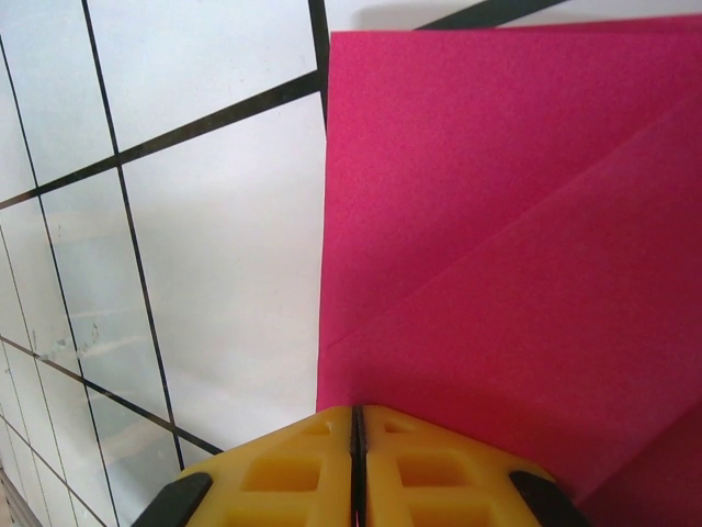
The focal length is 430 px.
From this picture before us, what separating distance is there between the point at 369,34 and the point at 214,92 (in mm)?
52

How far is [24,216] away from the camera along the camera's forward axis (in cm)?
23.9

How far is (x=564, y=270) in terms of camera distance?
0.06m

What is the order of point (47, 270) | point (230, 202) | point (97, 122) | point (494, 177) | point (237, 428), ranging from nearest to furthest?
point (494, 177), point (230, 202), point (237, 428), point (97, 122), point (47, 270)

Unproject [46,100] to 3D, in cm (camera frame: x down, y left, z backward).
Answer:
(-7.0, 12.7, -18.0)

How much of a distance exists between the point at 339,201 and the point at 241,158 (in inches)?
1.43

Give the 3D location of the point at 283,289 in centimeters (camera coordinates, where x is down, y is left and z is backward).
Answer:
(0.5, 1.6, -10.3)

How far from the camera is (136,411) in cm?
18.6

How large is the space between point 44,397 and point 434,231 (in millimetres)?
341

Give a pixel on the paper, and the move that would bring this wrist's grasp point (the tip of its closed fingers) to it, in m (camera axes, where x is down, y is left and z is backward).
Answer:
(516, 220), offset (-0.041, -0.021, 0.033)

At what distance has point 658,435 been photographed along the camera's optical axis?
0.06 m

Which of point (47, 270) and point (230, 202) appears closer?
point (230, 202)

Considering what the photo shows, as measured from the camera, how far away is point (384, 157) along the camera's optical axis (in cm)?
7.2

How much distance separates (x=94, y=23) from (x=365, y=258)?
0.13 metres

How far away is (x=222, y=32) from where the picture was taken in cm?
9.9

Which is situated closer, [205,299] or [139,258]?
[205,299]

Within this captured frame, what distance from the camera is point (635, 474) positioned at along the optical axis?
5.8cm

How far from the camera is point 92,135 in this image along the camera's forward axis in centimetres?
15.7
